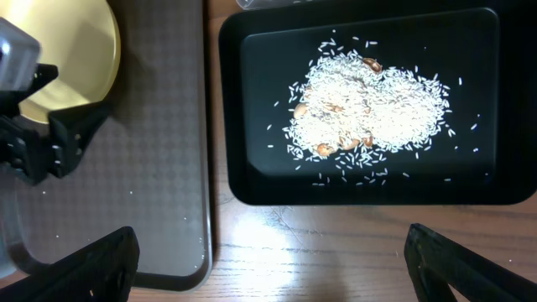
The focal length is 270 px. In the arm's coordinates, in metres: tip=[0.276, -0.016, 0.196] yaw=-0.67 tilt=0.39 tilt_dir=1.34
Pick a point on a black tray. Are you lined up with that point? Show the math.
Black tray: at (459, 38)
Spot straight below the gripper: (298, 167)
Error right in the image ~ 0.149 m
Error up in the image ~ 0.129 m
Image right, in the arm's axes = (cos(yaw), sin(yaw)) = (cos(-0.67), sin(-0.67)) = (0.784, -0.621)
Image up, in the arm's axes = (-sin(yaw), cos(yaw)) = (0.621, 0.784)
Move = error right * image right + error up * image up = 0.149 * (0.784, -0.621) + 0.129 * (0.621, 0.784) = (0.197, 0.009) m
Target = tip + move = (0.276, -0.016) + (0.197, 0.009) = (0.473, -0.007) m
Length of the move = sqrt(0.197**2 + 0.009**2) = 0.197 m
Lined up (within 0.02 m)? 0.197 >= 0.02, so no
